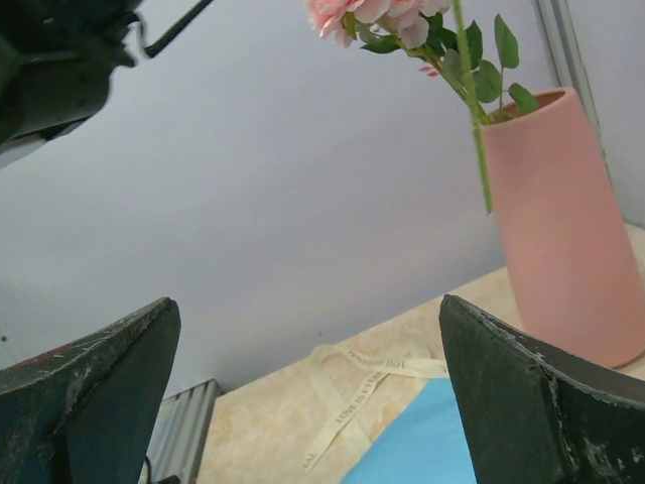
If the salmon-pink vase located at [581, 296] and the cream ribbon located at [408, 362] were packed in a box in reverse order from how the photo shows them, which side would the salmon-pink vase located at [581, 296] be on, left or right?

left

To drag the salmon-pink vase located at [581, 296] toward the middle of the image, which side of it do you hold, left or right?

left

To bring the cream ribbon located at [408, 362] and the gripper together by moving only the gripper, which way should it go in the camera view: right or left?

right

